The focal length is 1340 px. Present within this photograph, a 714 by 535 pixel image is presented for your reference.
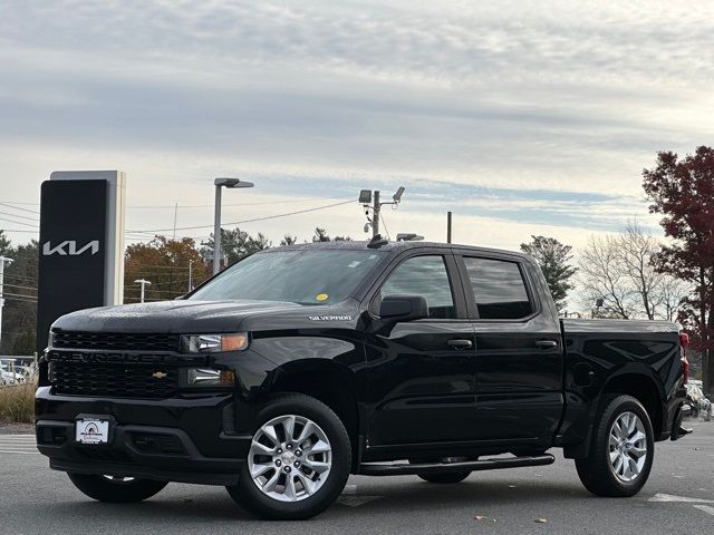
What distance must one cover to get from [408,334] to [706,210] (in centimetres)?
4089

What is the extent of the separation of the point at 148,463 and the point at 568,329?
3.85 meters

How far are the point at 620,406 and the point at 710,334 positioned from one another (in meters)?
39.6

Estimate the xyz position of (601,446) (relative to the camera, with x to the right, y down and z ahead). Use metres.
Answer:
(1.98, 1.45, 10.85)

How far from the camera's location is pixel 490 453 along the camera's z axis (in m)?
10.1

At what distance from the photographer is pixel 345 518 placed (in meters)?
9.09

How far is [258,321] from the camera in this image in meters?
8.62

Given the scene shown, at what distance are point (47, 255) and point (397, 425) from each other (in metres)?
18.3

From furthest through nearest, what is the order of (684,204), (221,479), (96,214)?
(684,204)
(96,214)
(221,479)

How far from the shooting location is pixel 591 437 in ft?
35.7

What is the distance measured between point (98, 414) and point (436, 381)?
2.43 metres

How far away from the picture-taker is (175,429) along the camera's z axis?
27.5 feet

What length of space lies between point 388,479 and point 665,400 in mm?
2734

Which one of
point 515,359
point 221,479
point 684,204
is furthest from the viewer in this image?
point 684,204

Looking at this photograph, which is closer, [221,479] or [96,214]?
[221,479]

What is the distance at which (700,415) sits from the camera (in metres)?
42.7

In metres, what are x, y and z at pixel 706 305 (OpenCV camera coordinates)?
(12.90, 1.42, 49.56)

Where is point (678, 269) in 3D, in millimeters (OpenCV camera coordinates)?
(11999, 62, 50094)

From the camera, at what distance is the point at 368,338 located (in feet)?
30.3

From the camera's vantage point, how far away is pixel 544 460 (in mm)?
10453

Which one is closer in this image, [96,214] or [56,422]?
[56,422]

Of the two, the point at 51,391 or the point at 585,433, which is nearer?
the point at 51,391

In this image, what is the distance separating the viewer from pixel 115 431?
28.0ft
